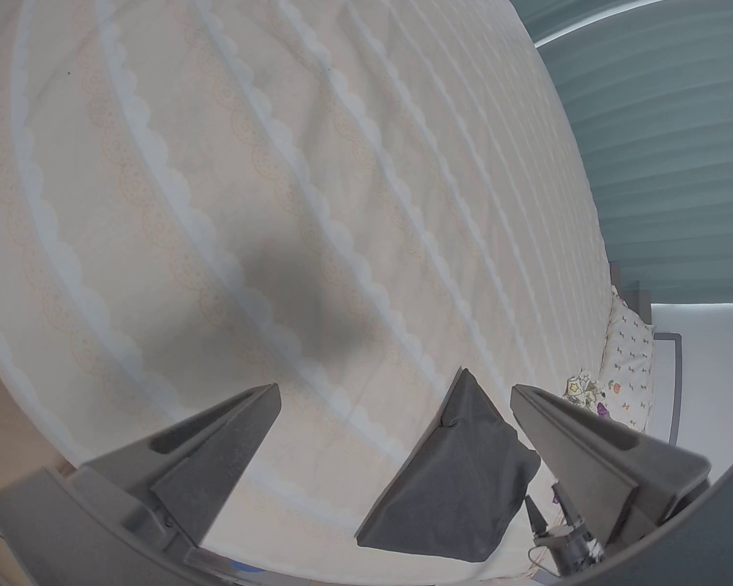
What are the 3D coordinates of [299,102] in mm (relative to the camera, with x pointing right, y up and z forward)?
(-53, 137, 152)

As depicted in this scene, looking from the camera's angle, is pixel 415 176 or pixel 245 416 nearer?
pixel 245 416

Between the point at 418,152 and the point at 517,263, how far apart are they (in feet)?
0.74

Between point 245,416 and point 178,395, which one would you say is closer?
point 245,416

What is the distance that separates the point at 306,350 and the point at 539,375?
436 millimetres

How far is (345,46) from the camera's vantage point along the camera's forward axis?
0.548 ft

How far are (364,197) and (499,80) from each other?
1.408ft

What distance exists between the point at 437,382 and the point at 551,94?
3.391ft

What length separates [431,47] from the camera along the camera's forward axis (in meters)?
0.23

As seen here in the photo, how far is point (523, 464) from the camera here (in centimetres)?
32.2

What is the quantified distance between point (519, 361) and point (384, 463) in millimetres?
259

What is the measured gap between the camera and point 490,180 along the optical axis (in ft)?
0.95

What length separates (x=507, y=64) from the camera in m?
0.37

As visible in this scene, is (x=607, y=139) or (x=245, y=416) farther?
(x=607, y=139)

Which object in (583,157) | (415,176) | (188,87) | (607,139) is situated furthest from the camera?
(583,157)

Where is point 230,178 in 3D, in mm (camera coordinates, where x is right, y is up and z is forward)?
(-84, 67, 135)

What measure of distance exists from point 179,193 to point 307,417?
0.16m

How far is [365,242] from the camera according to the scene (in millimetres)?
189

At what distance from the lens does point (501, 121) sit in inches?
12.66

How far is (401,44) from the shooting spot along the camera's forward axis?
203 millimetres

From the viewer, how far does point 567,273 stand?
48.9cm

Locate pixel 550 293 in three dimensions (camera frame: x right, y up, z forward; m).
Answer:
(0.360, -0.008, 0.418)

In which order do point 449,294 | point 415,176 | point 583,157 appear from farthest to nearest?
point 583,157 → point 449,294 → point 415,176
